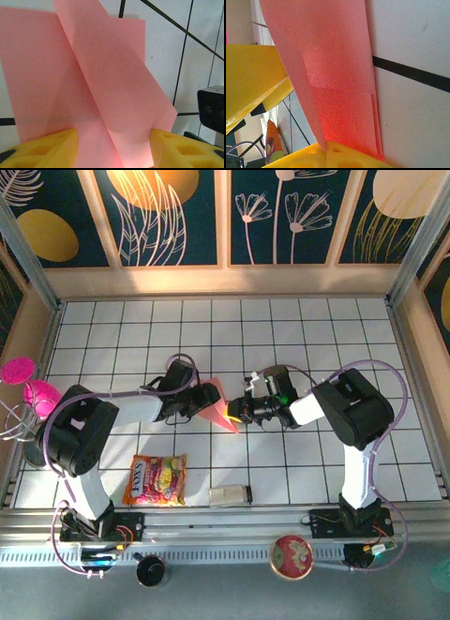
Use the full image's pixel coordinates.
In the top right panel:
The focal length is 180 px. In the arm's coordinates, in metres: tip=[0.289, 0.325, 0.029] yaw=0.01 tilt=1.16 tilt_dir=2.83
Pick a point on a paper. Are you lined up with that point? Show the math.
Paper: pixel (321, 44)
Spot straight below the gripper: (352, 143)
Error right in the picture ~ 0.005 m, ignoring height (the point only appears left of the landing spot because of the viewpoint)
Error up in the picture ~ 0.055 m
Picture right, in the arm's axes = (cos(yaw), sin(yaw)) = (cos(0.01), sin(0.01)) = (1.000, 0.010)
Picture up, in the arm's axes = (-sin(yaw), cos(yaw)) = (-0.010, 1.000)
Move = error right * picture right + error up * picture up = 0.005 * (1.000, 0.010) + 0.055 * (-0.010, 1.000) = (0.004, 0.055) m
Goal = tip + move = (0.289, 0.325) + (0.004, 0.055) = (0.293, 0.380) m
Length of the move = sqrt(0.004**2 + 0.055**2) = 0.055 m
Lined up (within 0.02 m)? 0.055 >= 0.02, so no
